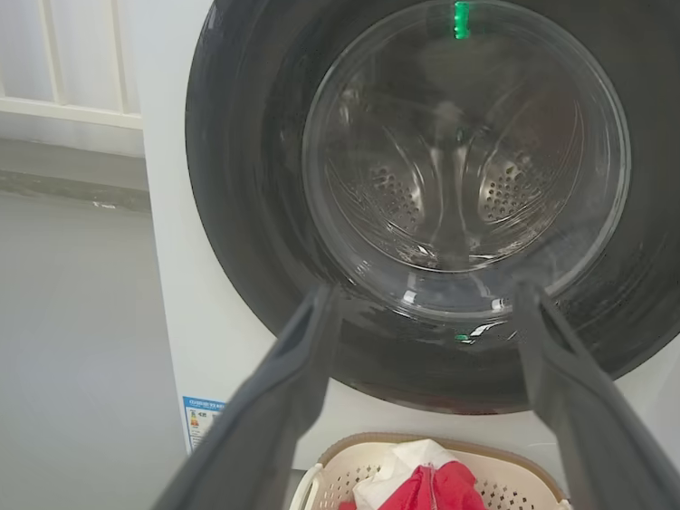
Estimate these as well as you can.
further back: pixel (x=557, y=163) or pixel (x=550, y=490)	pixel (x=550, y=490)
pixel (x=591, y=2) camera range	32.1 cm
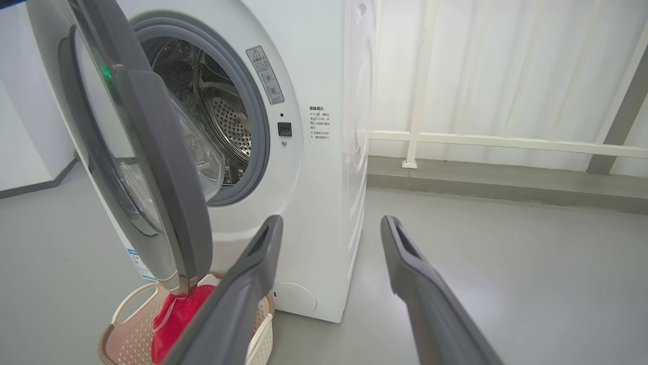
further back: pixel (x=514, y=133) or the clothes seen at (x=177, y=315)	pixel (x=514, y=133)
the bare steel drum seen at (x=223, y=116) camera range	82.2 cm
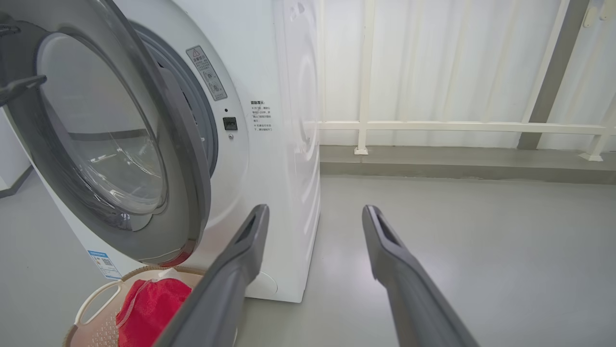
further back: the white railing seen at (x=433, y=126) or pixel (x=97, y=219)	the white railing seen at (x=433, y=126)
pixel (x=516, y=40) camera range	104.9 cm
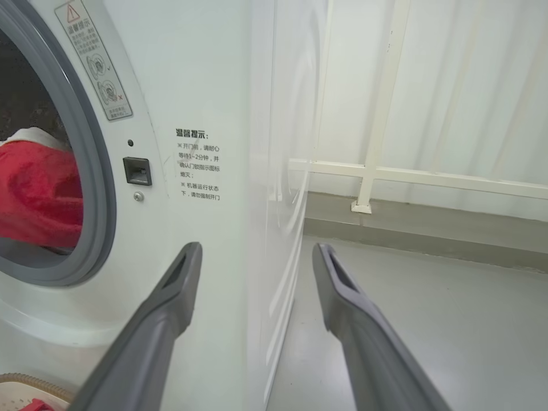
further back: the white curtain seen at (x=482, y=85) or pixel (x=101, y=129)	the white curtain seen at (x=482, y=85)
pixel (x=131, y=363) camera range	5.7 cm
